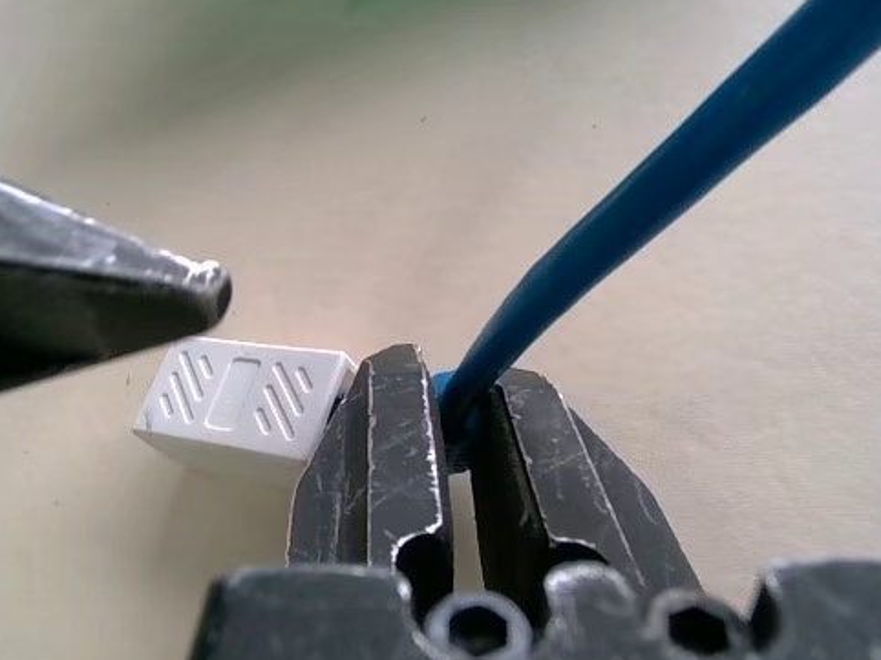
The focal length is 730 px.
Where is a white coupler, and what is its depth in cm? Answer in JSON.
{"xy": [245, 404], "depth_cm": 12.4}
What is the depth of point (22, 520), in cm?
16.3
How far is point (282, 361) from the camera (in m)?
0.125
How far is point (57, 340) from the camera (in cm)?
7.2
